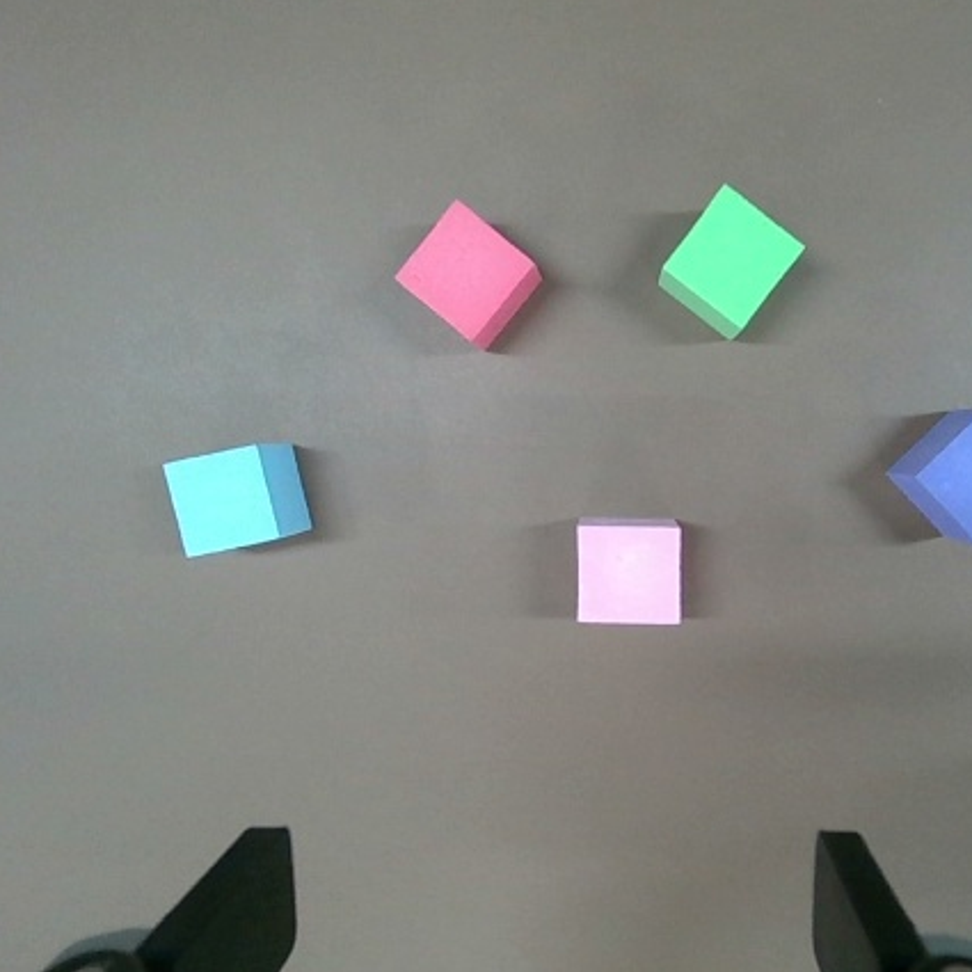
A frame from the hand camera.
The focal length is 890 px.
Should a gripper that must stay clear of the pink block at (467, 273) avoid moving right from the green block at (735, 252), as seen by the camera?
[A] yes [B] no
B

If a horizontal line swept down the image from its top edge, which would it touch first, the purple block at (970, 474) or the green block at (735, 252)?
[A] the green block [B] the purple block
A

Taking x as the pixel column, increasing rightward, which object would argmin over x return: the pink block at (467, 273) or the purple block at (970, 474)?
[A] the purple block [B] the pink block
B

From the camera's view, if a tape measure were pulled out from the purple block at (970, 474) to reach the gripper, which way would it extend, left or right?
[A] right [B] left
B

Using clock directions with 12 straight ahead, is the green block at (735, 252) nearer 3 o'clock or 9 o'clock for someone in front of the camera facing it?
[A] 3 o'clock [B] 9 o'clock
B

